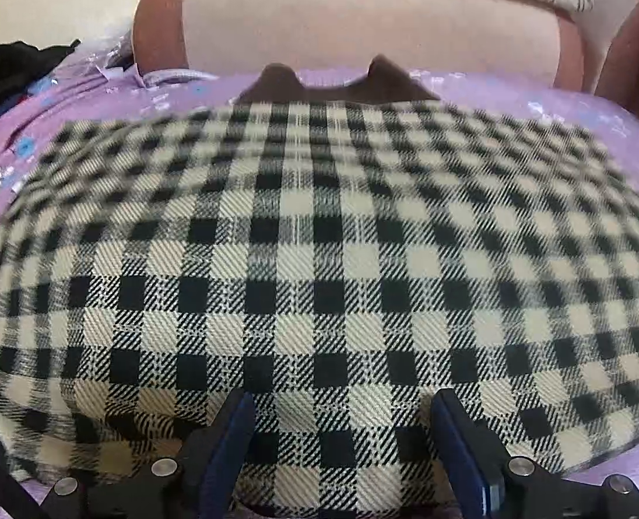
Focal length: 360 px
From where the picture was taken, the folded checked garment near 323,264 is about 0.133 meters away.
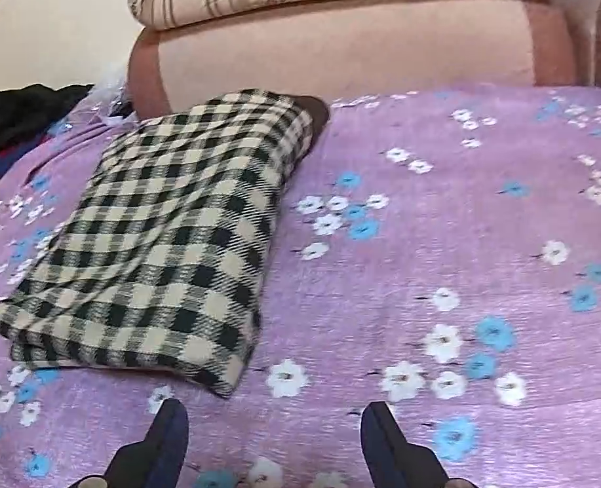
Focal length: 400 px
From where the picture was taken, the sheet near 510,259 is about 0.254 meters away.
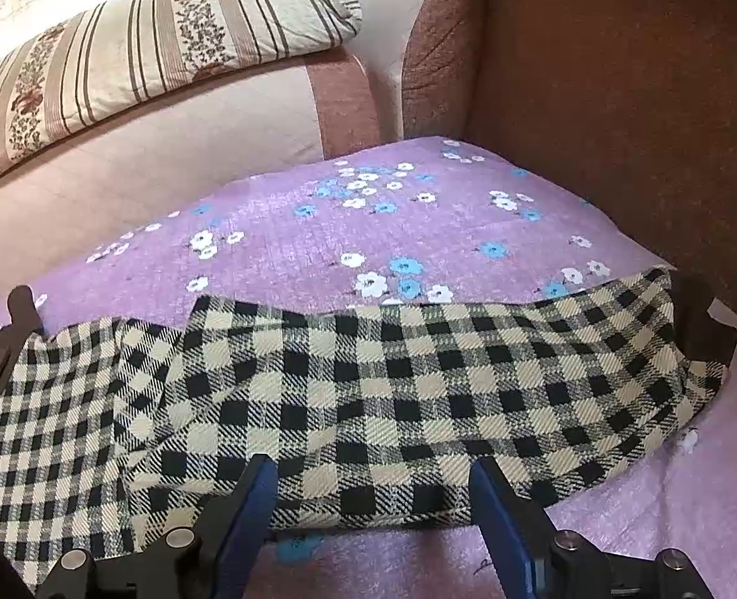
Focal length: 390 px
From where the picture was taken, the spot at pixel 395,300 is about 0.273 meters away.
